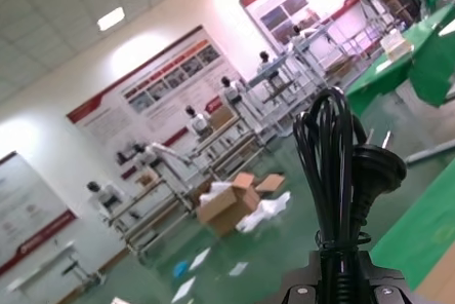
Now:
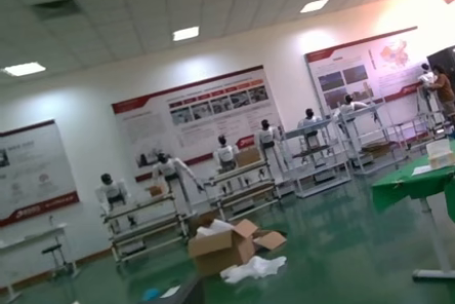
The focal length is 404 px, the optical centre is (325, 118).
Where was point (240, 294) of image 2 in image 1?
[260, 237]
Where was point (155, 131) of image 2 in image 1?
[121, 126]
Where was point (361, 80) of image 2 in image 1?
[302, 7]
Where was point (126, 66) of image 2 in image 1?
[64, 72]
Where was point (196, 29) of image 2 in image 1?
[120, 10]
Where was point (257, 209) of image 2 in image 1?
[248, 161]
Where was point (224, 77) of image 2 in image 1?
[168, 49]
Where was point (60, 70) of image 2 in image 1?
[1, 98]
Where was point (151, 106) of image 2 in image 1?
[107, 103]
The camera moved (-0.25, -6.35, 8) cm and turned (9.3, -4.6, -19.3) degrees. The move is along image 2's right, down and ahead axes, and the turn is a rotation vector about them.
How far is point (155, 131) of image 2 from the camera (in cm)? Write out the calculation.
Same point in image 1: (121, 126)
Lens distortion: small
With the camera's turn undone = (121, 126) rotated by (-9.3, 4.6, 19.3) degrees = (157, 129)
Shift in x = 157 - 155 = 2 px, too small to triangulate
Depth by eye: about 835.7 cm
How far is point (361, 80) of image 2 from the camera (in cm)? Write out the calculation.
Same point in image 1: (302, 7)
Lens distortion: small
With the camera's turn undone = (302, 7) rotated by (-9.3, 4.6, 19.3) degrees = (360, 78)
Shift in y = 78 - 80 = -2 px, too small to triangulate
Depth by eye: about 982.4 cm
